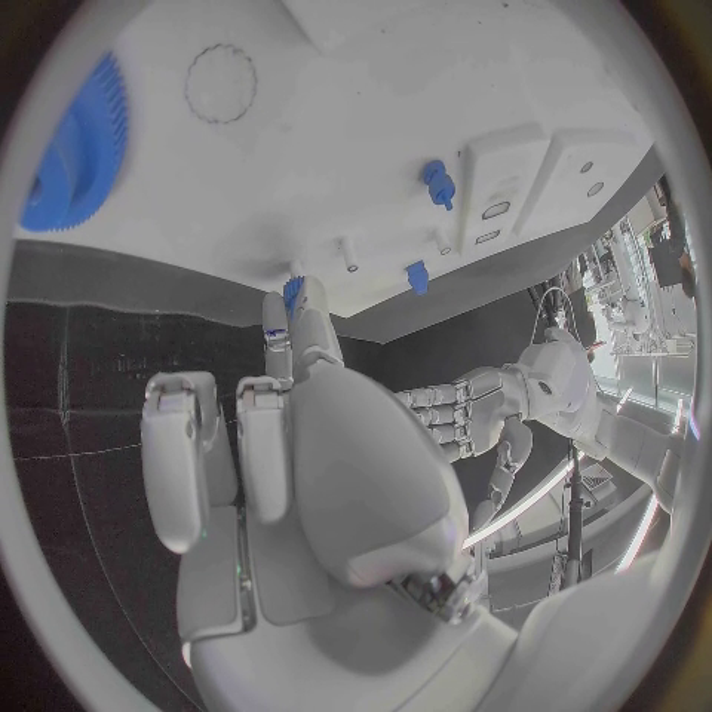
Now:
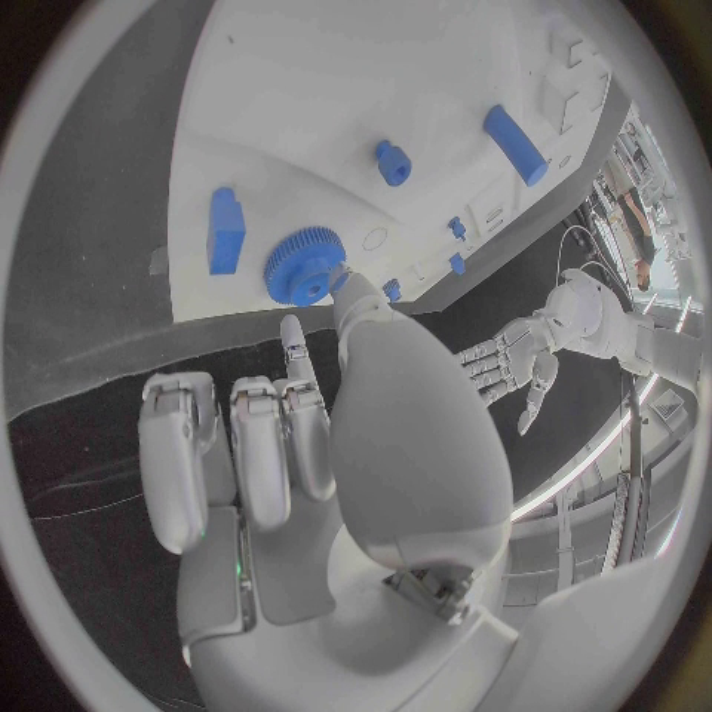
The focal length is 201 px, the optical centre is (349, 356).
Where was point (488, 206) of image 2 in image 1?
[499, 187]
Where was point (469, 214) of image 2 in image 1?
[468, 183]
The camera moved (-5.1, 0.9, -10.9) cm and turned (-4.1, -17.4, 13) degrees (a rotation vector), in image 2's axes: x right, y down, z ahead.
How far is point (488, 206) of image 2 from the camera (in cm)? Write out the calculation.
In image 1: (499, 187)
Lens distortion: too large to triangulate
Depth: about 16.6 cm
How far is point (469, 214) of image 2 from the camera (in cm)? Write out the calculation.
In image 1: (468, 183)
Lens distortion: too large to triangulate
Depth: about 17.7 cm
